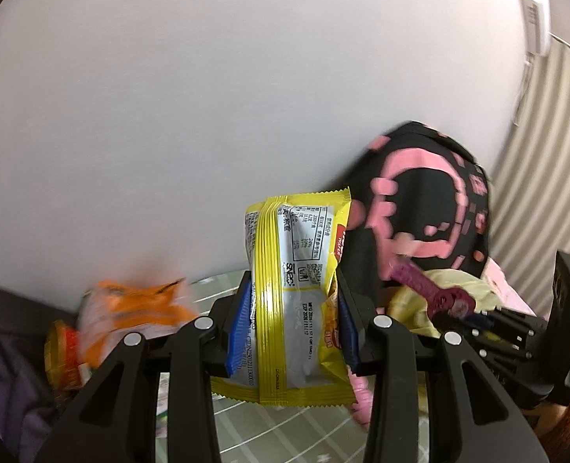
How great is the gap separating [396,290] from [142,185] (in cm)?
38.3

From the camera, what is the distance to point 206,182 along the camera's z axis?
0.773 feet

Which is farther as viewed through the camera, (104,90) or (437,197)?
(437,197)

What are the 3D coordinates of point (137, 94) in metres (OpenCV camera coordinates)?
(-0.120, -0.109, 0.145)

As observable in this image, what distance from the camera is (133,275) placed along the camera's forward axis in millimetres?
249

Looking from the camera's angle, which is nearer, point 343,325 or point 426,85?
point 343,325

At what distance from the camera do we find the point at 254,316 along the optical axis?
98 millimetres

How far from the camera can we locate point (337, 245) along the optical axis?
11.0 cm

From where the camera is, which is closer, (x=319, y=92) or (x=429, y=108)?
(x=319, y=92)

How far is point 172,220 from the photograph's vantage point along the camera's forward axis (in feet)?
0.785

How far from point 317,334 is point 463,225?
0.578 meters

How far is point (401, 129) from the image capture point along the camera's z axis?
34.2cm

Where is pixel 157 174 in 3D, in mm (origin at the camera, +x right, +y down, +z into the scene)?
(-120, -52, 199)

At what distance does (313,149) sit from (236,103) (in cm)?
12.1

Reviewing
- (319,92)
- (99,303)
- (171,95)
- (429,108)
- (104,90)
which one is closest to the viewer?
(104,90)

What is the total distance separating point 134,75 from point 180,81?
0.136ft

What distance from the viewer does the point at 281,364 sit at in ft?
0.291

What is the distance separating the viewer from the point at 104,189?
174 millimetres

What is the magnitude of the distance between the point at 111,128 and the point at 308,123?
20.7 cm

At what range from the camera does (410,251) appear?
1.182 ft

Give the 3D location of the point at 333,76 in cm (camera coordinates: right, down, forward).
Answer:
(5.5, -17.7, 23.1)

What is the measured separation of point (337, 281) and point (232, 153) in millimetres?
181

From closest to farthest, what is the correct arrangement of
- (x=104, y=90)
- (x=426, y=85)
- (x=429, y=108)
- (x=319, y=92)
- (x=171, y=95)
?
(x=104, y=90) < (x=171, y=95) < (x=319, y=92) < (x=426, y=85) < (x=429, y=108)
